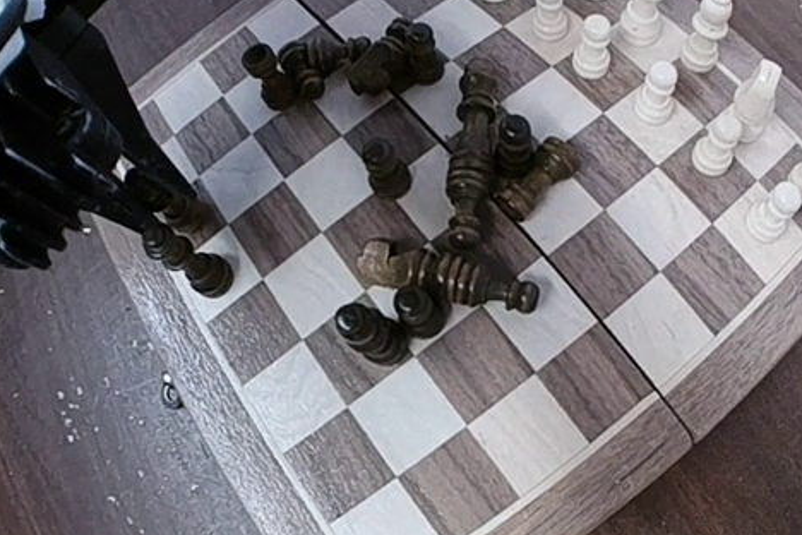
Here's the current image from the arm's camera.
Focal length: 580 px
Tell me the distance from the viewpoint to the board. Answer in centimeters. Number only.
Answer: 19
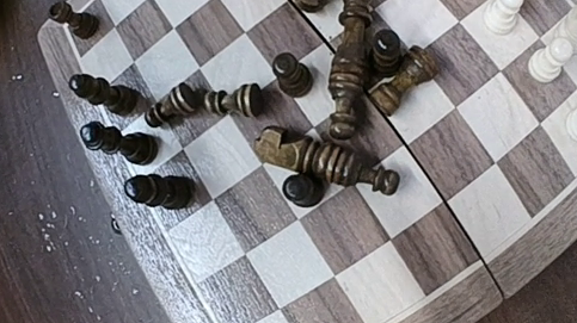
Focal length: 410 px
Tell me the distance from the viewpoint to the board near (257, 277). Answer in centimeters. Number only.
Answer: 18
